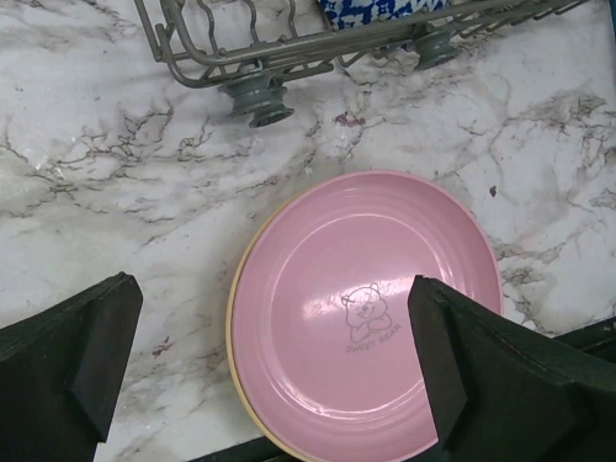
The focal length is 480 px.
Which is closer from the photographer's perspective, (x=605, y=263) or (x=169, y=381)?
(x=169, y=381)

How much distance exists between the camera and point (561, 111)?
447mm

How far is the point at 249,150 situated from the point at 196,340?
130mm

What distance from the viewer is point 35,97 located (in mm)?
272

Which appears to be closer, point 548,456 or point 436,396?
point 548,456

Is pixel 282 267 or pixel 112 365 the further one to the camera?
pixel 282 267

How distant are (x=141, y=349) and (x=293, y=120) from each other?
0.18m

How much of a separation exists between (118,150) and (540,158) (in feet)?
1.17

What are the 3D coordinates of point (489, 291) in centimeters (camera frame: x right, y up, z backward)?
(13.3, -4.4, -35.8)

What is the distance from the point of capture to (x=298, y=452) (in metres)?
0.31

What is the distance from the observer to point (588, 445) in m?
0.07

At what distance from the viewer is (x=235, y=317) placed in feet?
0.95

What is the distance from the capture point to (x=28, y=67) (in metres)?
0.27

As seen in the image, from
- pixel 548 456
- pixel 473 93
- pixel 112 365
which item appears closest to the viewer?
pixel 548 456

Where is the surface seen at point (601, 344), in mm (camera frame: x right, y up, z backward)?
(282, -109, -468)

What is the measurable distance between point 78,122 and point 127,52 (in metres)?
0.05

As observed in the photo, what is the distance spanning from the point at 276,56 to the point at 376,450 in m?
0.26

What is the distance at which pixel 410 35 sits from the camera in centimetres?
28.4

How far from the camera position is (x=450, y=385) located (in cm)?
12.0

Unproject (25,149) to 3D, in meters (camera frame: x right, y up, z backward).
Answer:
(-0.162, 0.047, -0.270)

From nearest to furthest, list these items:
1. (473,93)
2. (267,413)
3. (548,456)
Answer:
(548,456) < (267,413) < (473,93)

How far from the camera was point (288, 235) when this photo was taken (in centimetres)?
31.4

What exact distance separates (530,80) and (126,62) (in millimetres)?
341
